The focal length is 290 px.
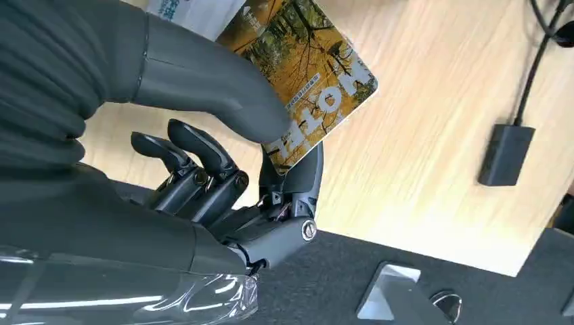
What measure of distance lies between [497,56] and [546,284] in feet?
9.37

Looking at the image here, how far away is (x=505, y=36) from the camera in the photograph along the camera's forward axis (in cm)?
28.5

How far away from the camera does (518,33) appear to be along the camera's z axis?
0.29 metres

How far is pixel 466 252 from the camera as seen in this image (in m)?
0.38

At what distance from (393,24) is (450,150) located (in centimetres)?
14.8

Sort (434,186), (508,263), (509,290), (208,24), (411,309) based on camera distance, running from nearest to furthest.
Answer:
(208,24), (434,186), (508,263), (411,309), (509,290)

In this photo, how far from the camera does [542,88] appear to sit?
32.8 cm

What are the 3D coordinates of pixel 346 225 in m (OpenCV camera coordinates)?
(0.057, 0.059, 0.283)

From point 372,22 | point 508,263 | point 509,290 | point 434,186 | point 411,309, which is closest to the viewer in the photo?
point 372,22

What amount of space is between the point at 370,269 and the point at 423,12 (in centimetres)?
137.4

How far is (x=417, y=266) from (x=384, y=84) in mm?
1555

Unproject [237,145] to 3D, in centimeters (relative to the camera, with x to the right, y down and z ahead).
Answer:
(-3.7, -1.4, 21.4)

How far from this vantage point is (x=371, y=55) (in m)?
0.24

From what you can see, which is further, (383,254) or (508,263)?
(383,254)

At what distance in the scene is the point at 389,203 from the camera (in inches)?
11.63

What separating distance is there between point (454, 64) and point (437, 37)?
0.04 metres

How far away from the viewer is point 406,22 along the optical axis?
0.784ft

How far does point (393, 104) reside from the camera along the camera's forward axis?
0.26m

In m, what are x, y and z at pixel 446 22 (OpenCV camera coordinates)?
(0.139, -0.125, 0.254)

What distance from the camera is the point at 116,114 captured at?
185mm

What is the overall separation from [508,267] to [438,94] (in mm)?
317

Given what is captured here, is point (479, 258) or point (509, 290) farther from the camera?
point (509, 290)

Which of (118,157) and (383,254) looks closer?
(118,157)
